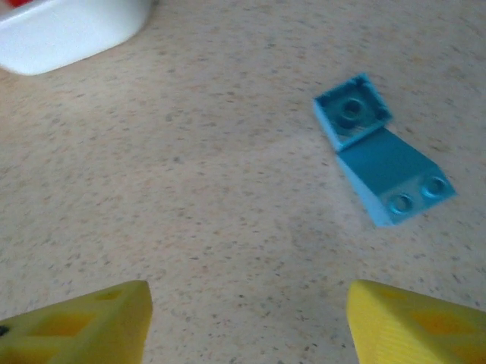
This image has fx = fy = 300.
Q: Which way is the light blue brick at (397, 182) from the gripper, left or right?
A: From what I can see, right.
Q: What's the left-right and up-down distance between where the gripper is pointing and the white tub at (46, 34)?
A: Shift it 12.9 cm to the left and 7.5 cm up.
Q: Tell me the distance between the camera and the white tub.
A: Approximately 18.9 cm.
Q: Say whether I should move up or down, in my camera's view, to point at the light blue brick at (397, 182).
A: Shift up, then it points at the light blue brick at (397, 182).
